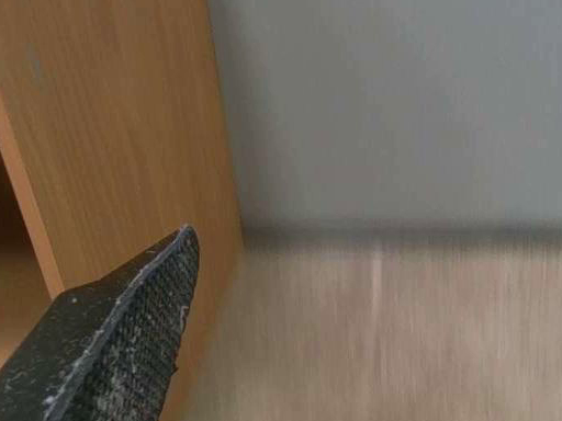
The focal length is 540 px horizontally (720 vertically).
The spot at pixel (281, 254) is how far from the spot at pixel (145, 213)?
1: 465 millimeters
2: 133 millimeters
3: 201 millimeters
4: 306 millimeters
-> 3
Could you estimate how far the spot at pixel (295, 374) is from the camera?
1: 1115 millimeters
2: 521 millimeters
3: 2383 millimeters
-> 2
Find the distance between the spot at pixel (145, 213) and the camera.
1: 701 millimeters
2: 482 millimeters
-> 2
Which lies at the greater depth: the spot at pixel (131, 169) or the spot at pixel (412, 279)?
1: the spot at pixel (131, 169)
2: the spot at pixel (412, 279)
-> 2
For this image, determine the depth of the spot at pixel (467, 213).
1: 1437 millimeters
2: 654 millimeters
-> 2
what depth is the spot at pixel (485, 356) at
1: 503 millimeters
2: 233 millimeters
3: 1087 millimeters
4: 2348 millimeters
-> 1
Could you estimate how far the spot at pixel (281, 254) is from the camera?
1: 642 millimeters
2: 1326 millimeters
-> 1
